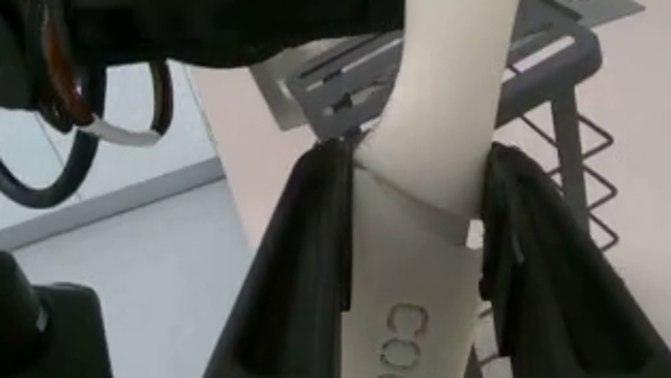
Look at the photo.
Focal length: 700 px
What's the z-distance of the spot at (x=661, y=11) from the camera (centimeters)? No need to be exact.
Roughly 61 centimeters.
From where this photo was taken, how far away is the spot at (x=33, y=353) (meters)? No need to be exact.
About 0.51 meters.
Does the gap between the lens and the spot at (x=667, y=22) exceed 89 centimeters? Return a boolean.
False
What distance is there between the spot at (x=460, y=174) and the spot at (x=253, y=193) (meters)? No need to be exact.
0.47 meters or so.
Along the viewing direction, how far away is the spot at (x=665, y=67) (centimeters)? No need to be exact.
The camera is 55 centimeters from the spot at (x=665, y=67).
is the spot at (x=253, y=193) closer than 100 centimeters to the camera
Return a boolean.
True
